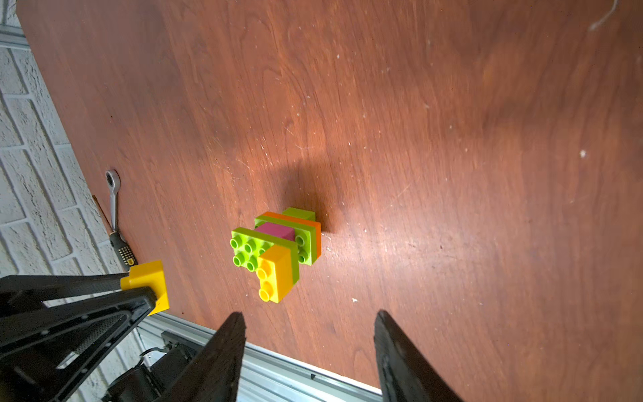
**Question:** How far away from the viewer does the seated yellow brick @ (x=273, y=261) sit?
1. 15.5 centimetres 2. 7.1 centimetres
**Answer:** 1

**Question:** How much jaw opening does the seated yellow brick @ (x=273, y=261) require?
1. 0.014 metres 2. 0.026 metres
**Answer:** 2

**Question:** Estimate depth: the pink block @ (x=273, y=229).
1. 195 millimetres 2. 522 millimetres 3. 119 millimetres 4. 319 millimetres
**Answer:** 1

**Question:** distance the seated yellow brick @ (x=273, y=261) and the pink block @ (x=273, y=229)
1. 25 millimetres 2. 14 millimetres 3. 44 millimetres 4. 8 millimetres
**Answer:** 3

